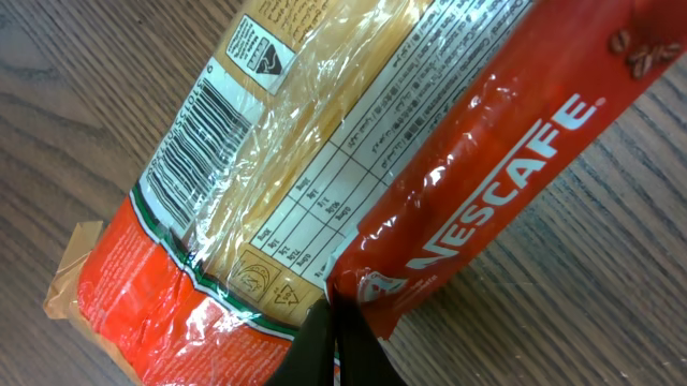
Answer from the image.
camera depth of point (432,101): 74 mm.
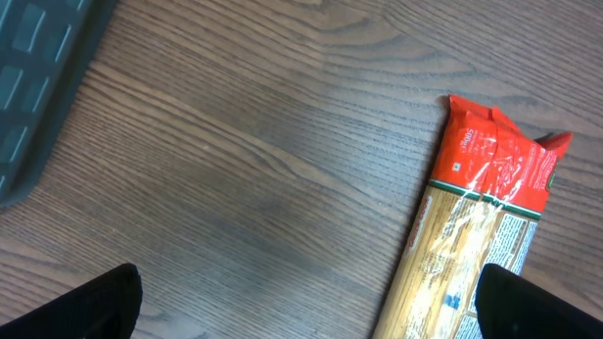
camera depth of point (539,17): 247 mm.
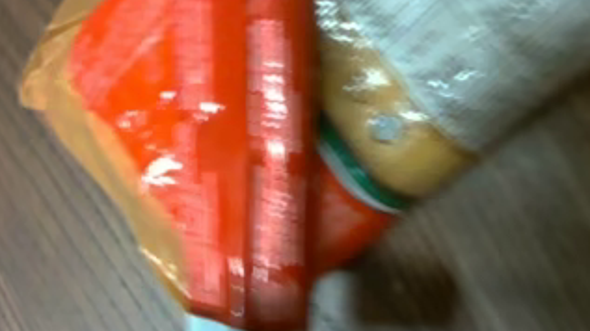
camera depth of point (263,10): 109 mm.
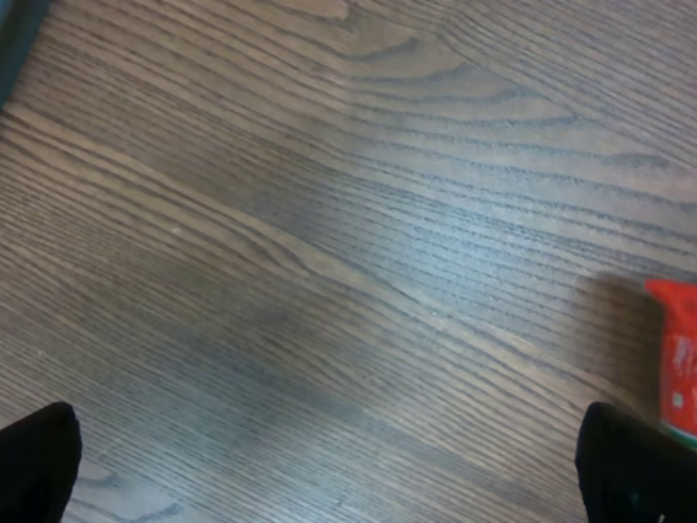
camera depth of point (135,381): 252 mm.
